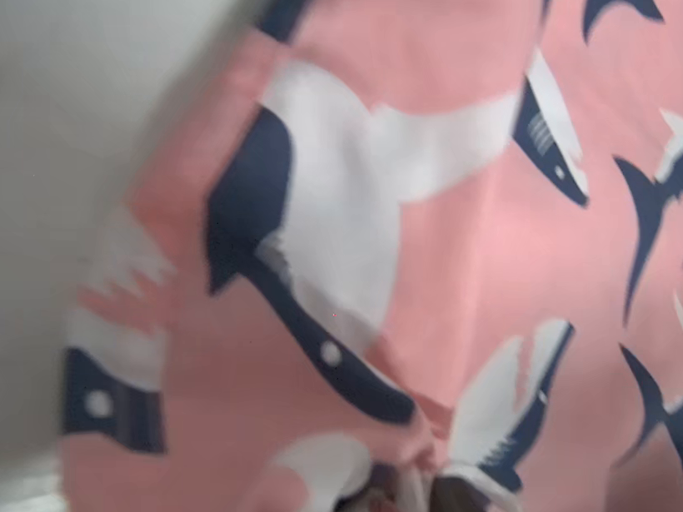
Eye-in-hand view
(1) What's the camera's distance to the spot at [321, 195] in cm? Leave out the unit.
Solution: 11.4
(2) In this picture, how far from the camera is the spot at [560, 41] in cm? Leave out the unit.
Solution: 15.2
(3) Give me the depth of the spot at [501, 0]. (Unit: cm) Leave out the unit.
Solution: 11.6
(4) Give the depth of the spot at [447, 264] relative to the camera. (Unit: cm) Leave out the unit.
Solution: 12.8
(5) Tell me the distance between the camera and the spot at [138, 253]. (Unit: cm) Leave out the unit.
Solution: 10.7
